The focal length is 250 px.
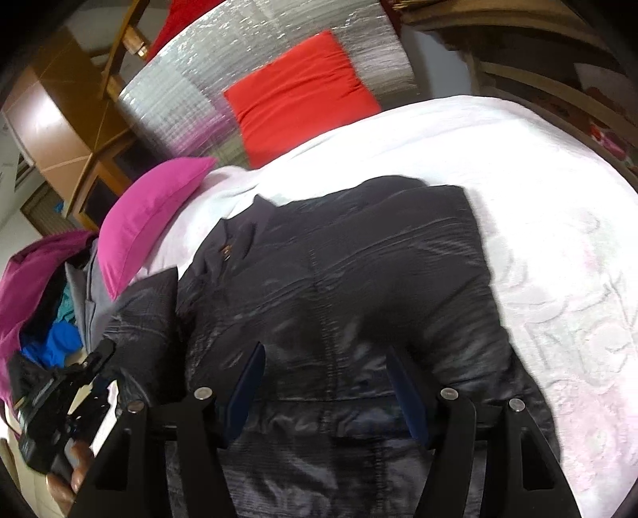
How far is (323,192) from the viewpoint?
32.9 centimetres

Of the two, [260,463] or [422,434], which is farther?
[260,463]

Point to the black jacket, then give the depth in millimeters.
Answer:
[338, 287], 175 millimeters

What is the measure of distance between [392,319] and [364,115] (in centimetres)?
57.6

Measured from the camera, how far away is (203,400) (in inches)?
2.67

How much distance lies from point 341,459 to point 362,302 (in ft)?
0.334

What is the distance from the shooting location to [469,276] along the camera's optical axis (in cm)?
12.3

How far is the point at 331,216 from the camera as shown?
24.6 cm

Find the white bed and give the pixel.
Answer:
(539, 199)

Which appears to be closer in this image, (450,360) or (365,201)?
(450,360)

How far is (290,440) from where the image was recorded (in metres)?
0.139

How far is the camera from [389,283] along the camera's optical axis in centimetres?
15.2

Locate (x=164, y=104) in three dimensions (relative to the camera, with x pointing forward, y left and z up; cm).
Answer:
(58.0, 58.2, 64.8)

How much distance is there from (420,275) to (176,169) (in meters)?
0.535

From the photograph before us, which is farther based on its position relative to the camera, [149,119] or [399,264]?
[149,119]

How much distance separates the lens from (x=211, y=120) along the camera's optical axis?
0.684 m

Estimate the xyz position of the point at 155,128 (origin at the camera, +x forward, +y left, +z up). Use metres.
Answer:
(0.647, 0.649, 0.592)

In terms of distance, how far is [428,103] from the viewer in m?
0.387

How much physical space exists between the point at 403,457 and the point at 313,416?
60 millimetres
